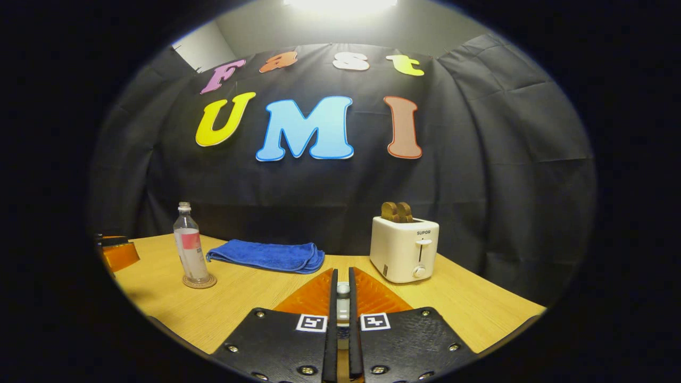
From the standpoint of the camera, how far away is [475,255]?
44.4 centimetres

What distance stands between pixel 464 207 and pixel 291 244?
65.4cm

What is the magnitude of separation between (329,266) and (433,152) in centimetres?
59.9

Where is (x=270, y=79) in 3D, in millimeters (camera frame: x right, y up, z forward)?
(-347, 642, 578)

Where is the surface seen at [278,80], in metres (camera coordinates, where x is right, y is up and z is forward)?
(-0.296, 0.617, 0.578)

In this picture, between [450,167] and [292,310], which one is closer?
[292,310]

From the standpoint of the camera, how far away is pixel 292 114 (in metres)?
0.557

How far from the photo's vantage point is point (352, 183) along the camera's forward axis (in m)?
0.555

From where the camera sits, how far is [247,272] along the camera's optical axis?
14.16 inches

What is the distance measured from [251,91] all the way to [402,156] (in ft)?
2.488

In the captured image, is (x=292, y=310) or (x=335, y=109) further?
(x=335, y=109)

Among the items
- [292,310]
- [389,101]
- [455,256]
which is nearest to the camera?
[292,310]

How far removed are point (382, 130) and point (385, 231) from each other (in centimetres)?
41.7

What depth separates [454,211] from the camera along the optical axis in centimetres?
53.3

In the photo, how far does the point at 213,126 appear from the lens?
53.0 cm

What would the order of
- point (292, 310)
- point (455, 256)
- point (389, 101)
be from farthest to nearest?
point (389, 101) > point (455, 256) > point (292, 310)

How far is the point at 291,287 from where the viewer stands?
1.041 ft

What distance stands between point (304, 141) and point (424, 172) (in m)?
0.455

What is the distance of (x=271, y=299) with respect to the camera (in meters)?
0.256

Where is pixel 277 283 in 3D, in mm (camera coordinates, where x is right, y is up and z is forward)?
(-150, -234, 326)

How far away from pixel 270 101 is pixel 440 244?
0.951 m

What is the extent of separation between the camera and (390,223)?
374 millimetres

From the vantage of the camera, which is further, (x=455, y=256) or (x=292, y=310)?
(x=455, y=256)
